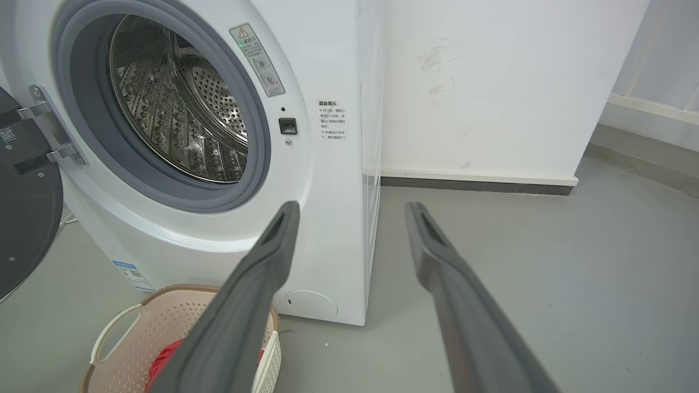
1. Find the distance between the point at column 87, row 178 and the camera. Answer in cm. Just the number.
48.7
2. How much farther away does the point at column 430, row 99 sit than the point at column 181, row 66, in cm? Just the number.
11.3
3. How far from the point at column 195, row 141 is the point at column 87, row 178, in cm? Just the number.
28.1
4. Taking 63 cm as the threshold, is the point at column 586, row 203 beyond it from the camera? (yes/no)
Yes.
5. Please report the distance between the lens and the point at column 436, row 257. Answer in cm. Just the number.
8.5
6. Give me the difference in range between the point at column 403, row 164 and the point at column 195, row 141, the first being farther. Answer in cm. Just the number.
27.6
7. Estimate the real-world distance between the point at column 436, row 257 and the point at column 586, row 203. Answer in cm. Just the number.
116.1
